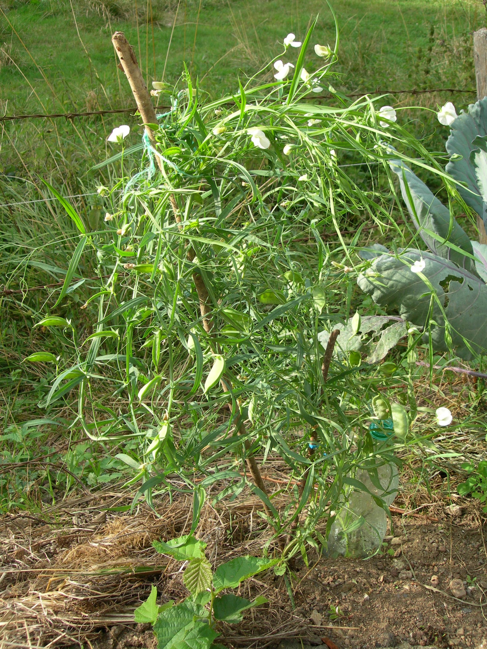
**Question:** How much is the width of the clear plastic bottle at pixel 363,507? Answer in a sentence.
**Answer:** That'd be about 0.074 meters.

**Question:** Say which is physically larger, the clear plastic bottle at pixel 363,507 or the green seed pod at pixel 400,420. Tell me briefly.
**Answer:** In real life, the clear plastic bottle.

**Question:** I'm curious how wide the narrow green leaf at pixel 72,268 is. Tell me briefly.
**Answer:** Around 0.009 meters across.

**Question:** gripper aperture needed for the green seed pod at pixel 400,420? Answer in a sentence.
**Answer:** I'd estimate 0.020 meters.

